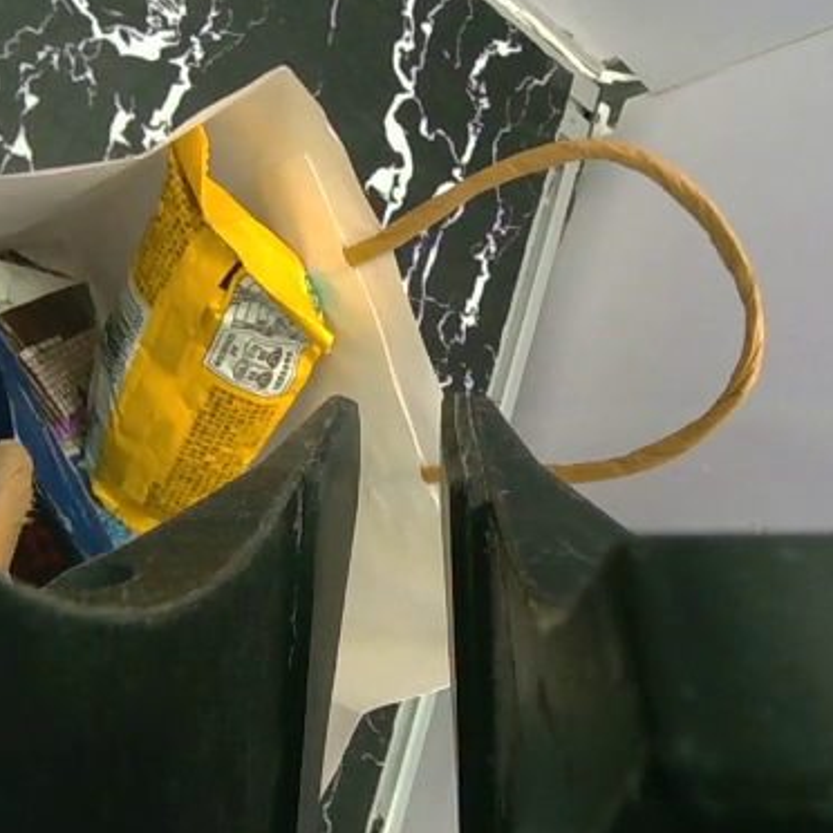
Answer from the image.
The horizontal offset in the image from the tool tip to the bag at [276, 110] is 2.9 cm to the left.
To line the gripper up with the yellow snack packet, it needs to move 4.9 cm to the left.
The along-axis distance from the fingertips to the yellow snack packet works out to 5.3 cm.
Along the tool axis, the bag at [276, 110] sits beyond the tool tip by 7.8 cm.
